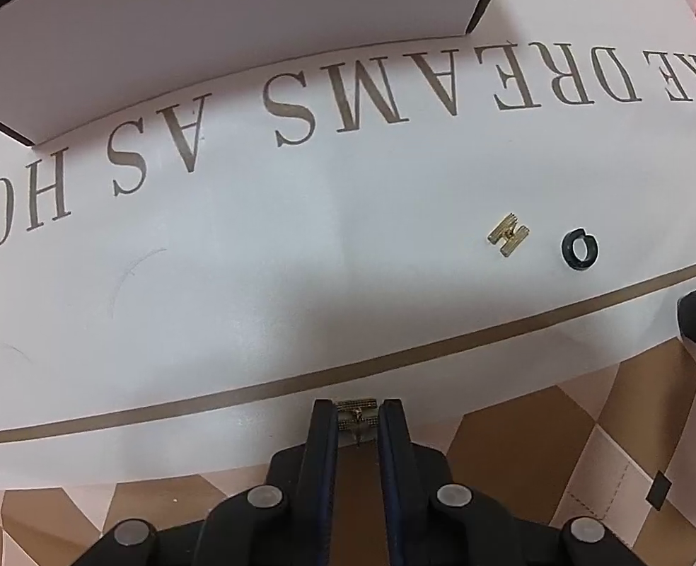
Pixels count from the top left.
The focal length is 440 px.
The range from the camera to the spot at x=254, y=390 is 12.6 centimetres.
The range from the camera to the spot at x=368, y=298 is 12.9 centimetres.
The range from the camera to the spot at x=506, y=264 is 13.1 centimetres.
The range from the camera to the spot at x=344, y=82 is 13.6 centimetres.
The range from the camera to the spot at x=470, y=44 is 13.9 centimetres.
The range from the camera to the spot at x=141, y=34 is 10.1 centimetres.
